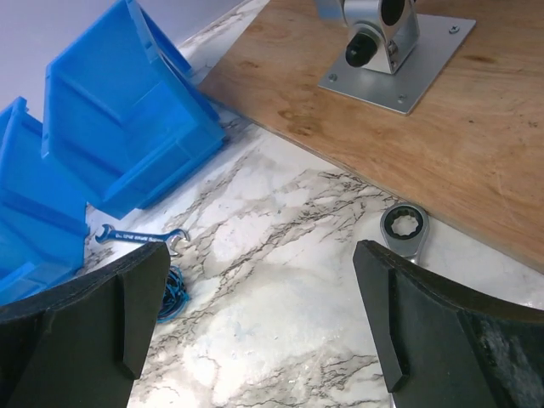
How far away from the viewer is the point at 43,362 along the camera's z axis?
0.070 meters

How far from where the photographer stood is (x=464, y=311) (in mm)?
70

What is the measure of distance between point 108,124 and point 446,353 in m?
0.497

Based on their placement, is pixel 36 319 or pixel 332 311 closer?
pixel 36 319

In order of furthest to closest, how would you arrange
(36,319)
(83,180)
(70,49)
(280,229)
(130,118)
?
(130,118) > (70,49) > (83,180) > (280,229) > (36,319)

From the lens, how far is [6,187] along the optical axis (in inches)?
13.77

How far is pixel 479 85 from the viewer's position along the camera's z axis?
0.812ft

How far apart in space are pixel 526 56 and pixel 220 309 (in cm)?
30.6

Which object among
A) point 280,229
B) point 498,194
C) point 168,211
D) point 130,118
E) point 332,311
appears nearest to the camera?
point 498,194

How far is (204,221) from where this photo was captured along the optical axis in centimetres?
33.9

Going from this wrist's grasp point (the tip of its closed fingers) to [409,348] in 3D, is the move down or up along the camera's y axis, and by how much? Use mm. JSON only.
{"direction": "down", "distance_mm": 21}

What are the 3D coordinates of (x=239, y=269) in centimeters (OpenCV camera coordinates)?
(-3.1, 5.6, 29.4)

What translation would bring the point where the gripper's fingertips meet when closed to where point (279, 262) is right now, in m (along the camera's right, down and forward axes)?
(0.010, 0.027, 0.130)

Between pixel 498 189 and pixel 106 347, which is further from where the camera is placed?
pixel 498 189

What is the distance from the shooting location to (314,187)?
0.964 ft

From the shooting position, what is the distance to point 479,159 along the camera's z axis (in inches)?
8.86

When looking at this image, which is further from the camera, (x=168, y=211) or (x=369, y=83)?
(x=168, y=211)

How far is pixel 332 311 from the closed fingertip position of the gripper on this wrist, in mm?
118

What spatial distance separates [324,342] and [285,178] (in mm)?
148

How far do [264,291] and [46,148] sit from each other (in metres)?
0.252

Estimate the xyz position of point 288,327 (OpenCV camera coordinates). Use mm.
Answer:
(11, 92, 250)

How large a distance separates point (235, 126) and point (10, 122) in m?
0.280

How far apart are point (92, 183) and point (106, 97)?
197 mm

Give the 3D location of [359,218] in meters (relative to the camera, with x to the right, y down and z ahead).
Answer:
(0.066, 0.010, 0.261)

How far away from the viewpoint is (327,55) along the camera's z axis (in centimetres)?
33.8

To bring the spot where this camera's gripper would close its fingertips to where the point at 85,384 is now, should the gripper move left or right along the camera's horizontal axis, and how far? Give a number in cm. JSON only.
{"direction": "left", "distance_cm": 4.2}

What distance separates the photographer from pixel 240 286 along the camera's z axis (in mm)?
285
